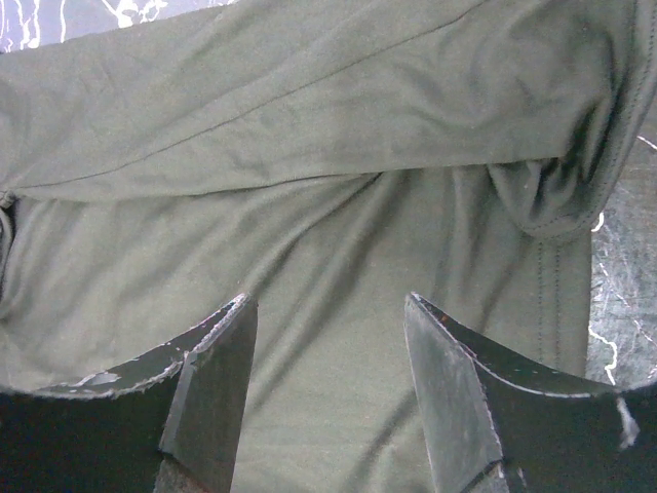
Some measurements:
Between pixel (392, 305) and pixel (538, 396), the one that lies farther from the camera is pixel (392, 305).
Pixel (492, 188) lies at roughly 18.0 cm from the camera.
The z-distance from the camera to pixel (445, 118) is 18.5 cm.
Taking depth into account, pixel (392, 305) and pixel (538, 396) are 15.2 cm apart.
Relative to the camera, pixel (188, 125) sits at a depth of 23.9 cm.
Along the camera's viewing axis, pixel (66, 68) is 27.2 cm out.
A straight line from pixel (275, 472) to pixel (492, 188) would be 20.6 cm long.
